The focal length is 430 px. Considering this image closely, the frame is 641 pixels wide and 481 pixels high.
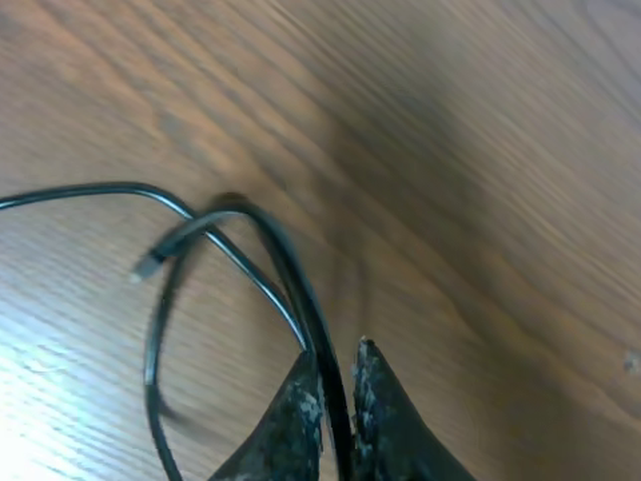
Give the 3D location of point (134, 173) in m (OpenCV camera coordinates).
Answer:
(-0.080, -0.029, 0.189)

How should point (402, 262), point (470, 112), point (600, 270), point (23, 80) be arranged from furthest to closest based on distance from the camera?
1. point (600, 270)
2. point (470, 112)
3. point (402, 262)
4. point (23, 80)

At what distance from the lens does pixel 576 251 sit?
0.27 metres

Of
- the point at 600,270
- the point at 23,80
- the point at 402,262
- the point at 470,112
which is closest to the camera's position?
the point at 23,80

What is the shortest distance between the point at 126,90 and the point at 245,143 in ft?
0.18

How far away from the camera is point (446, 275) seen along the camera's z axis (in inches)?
9.27

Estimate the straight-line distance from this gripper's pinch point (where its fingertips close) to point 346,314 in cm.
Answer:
12.1

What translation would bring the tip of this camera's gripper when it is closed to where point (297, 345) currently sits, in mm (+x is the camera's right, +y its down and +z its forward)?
(-13, 15, 111)

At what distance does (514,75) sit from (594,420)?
218 millimetres

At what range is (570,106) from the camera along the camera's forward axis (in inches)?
10.87

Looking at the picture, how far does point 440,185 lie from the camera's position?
23.8 cm

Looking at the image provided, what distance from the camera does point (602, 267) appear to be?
0.27 meters

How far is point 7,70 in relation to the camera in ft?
0.58

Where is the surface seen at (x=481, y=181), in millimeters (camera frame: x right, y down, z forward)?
(93, -34, 248)

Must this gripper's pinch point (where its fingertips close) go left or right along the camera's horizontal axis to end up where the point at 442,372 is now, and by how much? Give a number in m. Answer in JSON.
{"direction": "right", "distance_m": 0.063}

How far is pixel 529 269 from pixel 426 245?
72mm

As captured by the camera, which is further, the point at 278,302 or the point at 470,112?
the point at 470,112

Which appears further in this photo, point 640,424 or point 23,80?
point 640,424

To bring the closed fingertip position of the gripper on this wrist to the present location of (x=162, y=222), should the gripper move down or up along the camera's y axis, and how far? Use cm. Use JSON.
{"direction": "up", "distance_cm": 4.2}

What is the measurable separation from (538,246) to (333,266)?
0.437 ft

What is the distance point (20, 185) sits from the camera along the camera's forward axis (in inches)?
6.88

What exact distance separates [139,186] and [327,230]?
8.8 centimetres

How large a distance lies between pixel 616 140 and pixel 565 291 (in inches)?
4.50

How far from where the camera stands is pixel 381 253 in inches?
8.80

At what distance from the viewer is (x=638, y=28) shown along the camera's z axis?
0.30 meters

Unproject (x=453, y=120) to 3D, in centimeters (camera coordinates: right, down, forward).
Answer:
(7.6, -6.8, 24.5)
